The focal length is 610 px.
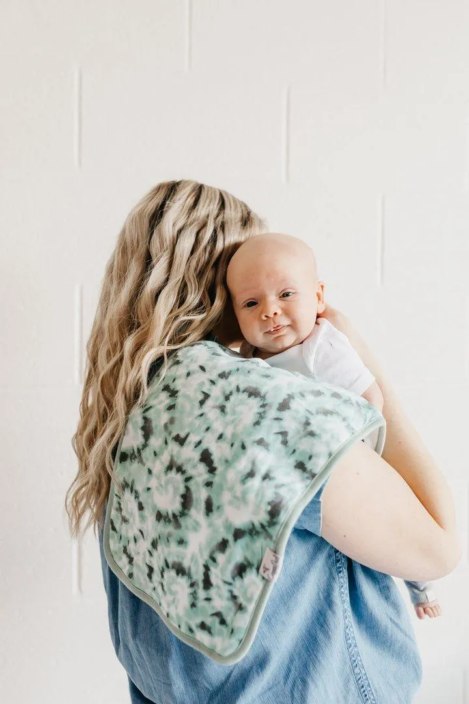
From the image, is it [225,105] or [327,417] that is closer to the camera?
[327,417]

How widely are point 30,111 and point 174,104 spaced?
316mm

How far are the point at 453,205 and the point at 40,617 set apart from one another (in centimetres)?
138

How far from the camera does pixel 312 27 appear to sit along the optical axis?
144 centimetres

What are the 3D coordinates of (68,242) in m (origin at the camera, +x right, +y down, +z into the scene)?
(-0.37, -0.24, 1.36)

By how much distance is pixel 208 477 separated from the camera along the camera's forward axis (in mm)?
697

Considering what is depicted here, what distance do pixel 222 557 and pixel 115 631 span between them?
410 mm

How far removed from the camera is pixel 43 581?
4.57ft

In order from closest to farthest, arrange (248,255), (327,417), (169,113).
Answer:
1. (327,417)
2. (248,255)
3. (169,113)

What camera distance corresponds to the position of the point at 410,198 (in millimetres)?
1497

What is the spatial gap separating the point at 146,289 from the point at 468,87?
1112 mm

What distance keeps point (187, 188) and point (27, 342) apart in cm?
62

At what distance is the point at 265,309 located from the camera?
0.92 meters

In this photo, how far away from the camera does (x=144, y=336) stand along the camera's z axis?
0.84 meters

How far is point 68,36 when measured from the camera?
1347 millimetres

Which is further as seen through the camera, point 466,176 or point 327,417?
point 466,176

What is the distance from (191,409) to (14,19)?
108cm

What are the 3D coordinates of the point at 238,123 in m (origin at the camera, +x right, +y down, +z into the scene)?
(0.01, -0.53, 1.41)

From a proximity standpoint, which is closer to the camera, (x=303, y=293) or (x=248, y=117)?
(x=303, y=293)

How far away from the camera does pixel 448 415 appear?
1516 mm

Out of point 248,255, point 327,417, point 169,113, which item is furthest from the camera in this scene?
point 169,113

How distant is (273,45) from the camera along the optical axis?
1419 mm

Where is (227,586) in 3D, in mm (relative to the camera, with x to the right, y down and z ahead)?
(-8, 263, 689)
